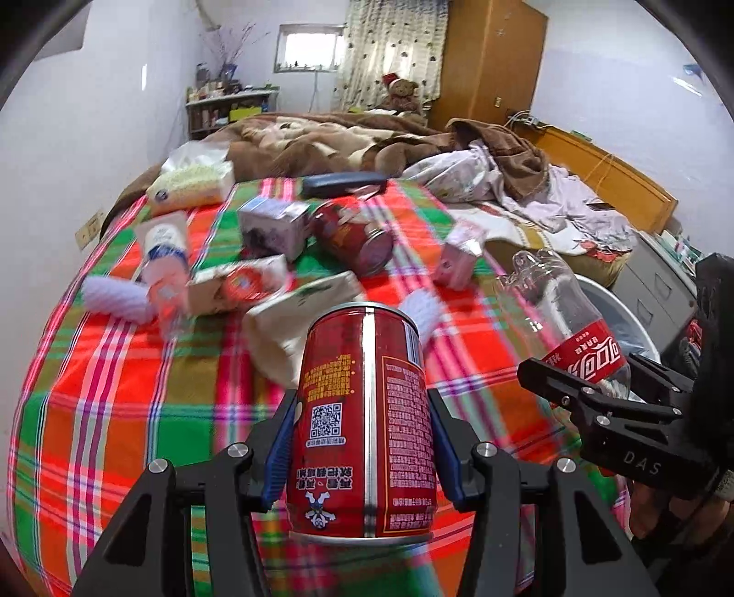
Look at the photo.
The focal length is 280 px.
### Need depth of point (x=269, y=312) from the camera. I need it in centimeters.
Roughly 16.9 cm from the viewpoint.

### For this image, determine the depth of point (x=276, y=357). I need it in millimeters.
186 mm, roughly.

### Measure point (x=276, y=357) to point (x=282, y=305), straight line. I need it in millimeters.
I get 37 mm.

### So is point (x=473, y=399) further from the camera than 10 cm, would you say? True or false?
True.

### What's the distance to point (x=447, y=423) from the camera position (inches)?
3.5 in or so.

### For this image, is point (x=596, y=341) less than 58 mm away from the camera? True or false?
False.

